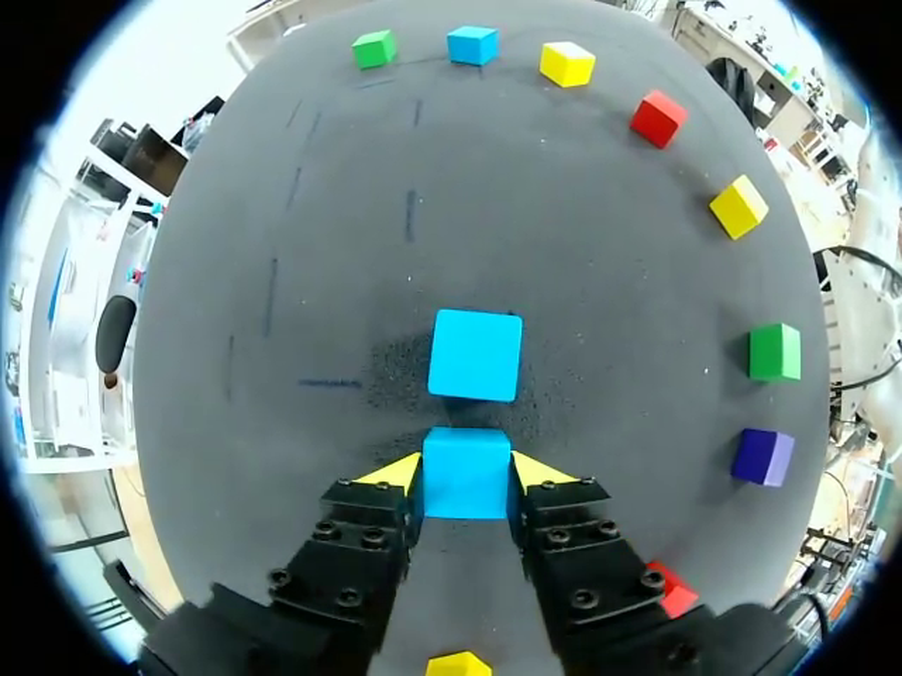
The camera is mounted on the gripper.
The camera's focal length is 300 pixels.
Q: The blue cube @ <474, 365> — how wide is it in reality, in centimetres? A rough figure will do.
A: 3
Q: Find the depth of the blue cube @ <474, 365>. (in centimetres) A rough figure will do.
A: 10
